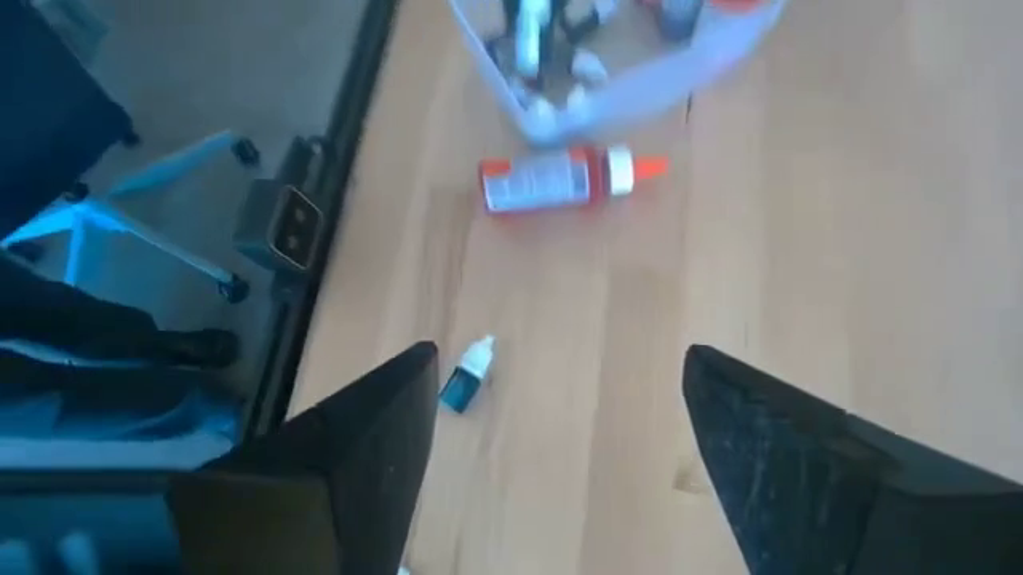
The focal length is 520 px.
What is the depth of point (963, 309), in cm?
29.8
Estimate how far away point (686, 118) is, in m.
0.358
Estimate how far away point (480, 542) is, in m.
0.289
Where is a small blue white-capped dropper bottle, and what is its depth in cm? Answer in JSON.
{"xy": [470, 374], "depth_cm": 30.2}
